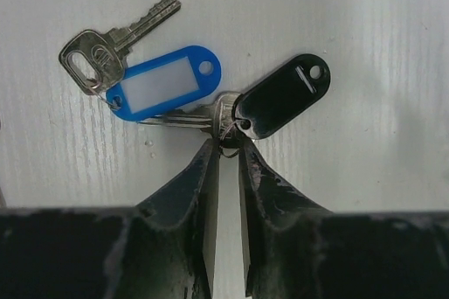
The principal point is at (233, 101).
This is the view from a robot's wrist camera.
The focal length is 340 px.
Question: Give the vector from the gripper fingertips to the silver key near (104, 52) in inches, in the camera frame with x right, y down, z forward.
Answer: -1.9, -1.5, -0.5

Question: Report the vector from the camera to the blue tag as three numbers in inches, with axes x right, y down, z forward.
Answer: -1.2, -0.3, 5.5

